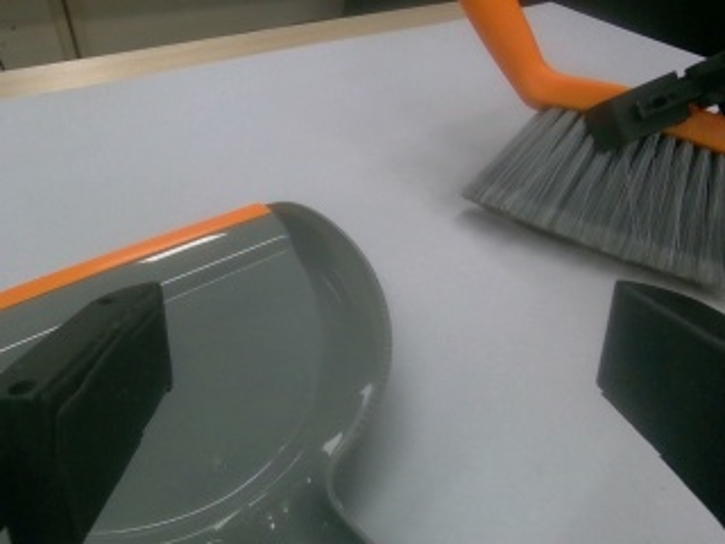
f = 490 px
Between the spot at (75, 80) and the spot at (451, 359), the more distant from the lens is the spot at (75, 80).
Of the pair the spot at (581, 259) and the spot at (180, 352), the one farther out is the spot at (581, 259).
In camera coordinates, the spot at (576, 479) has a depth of 17.4 cm.
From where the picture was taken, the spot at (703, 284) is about 24.1 cm away.
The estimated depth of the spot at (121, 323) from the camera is 7.7 cm.
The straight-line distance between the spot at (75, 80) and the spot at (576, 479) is 42.5 cm.
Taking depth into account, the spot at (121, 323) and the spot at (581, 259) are 24.2 cm apart.
